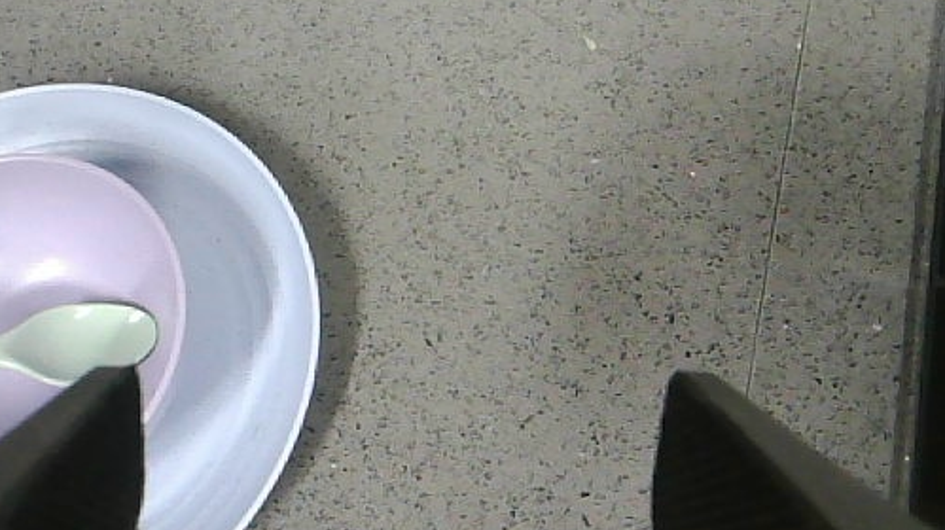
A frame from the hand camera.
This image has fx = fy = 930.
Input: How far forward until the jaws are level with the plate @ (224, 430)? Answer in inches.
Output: 8.1
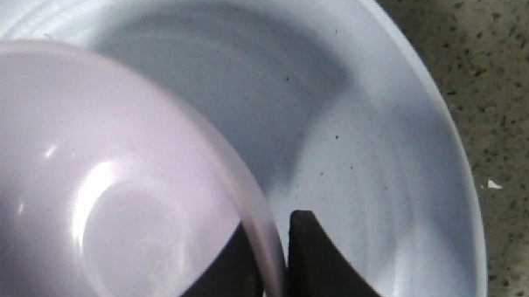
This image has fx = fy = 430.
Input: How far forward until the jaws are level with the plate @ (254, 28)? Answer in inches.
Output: 1.8
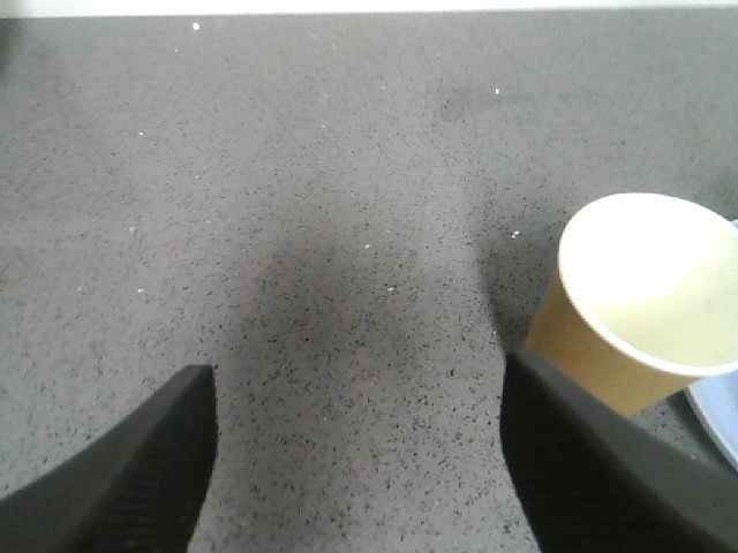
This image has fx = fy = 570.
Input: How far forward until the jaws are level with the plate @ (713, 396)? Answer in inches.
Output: 6.6
